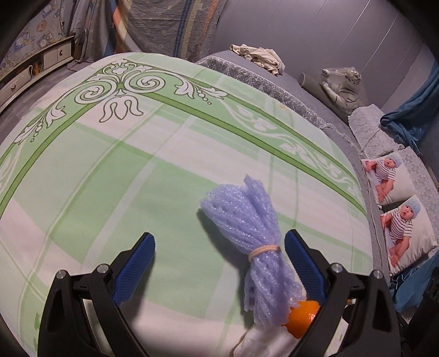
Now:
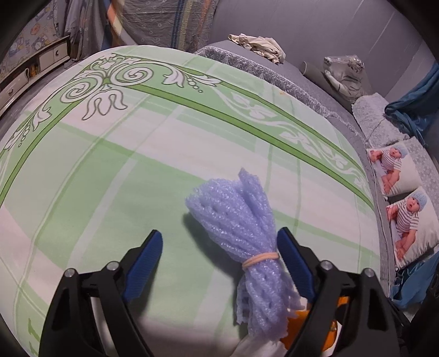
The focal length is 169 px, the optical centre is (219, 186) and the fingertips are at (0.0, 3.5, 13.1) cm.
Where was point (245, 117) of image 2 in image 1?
[249, 129]
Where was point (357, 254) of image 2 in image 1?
[350, 254]
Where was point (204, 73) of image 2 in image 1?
[212, 85]
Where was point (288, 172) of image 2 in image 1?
[287, 179]
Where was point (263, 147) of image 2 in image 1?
[265, 157]
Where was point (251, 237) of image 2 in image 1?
[255, 231]
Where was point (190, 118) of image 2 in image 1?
[200, 128]
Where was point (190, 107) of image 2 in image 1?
[201, 117]
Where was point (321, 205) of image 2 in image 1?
[317, 209]
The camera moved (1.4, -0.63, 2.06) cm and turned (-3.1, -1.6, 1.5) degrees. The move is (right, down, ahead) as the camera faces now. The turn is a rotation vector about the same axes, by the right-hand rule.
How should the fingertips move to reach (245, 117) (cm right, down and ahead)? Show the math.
Same point in image 1: (249, 129)
Lens distortion: small
With the camera's turn undone = (249, 129) rotated by (3.1, 1.6, -1.5) degrees = (253, 117)
Disparity in x = 253 - 245 = 8 px, too small to triangulate
Estimated depth: about 21.4 cm
Right of the camera: about 3.4 cm
Down from the camera: about -9.4 cm
Offset = (right, down, depth) - fingertips = (3.4, -9.4, 21.4) - (0.0, 3.5, 13.1) = (3.4, -12.9, 8.3) cm
Between the fingers? no
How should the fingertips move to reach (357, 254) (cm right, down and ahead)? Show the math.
Same point in image 1: (350, 254)
Lens distortion: noticeable, but triangulation still works here
With the camera's turn undone = (350, 254) rotated by (3.1, 1.6, -1.5) degrees = (357, 241)
Disparity in y = 241 - 254 = -13 px
Pixels from centre = 241 - 186 = 55 px
Depth = (focal length * move down - pixels from centre * move ahead) / disparity = (169 * (-0.63) - 55 * 2.06) / (-13) = (-106.47 - 113.3) / (-13) = -219.77 / (-13) = 16.9 cm
Right of the camera: about 19.9 cm
Down from the camera: about 9.9 cm
Offset = (right, down, depth) - fingertips = (19.9, 9.9, 16.9) - (0.0, 3.5, 13.1) = (19.9, 6.4, 3.8) cm
Between the fingers? no
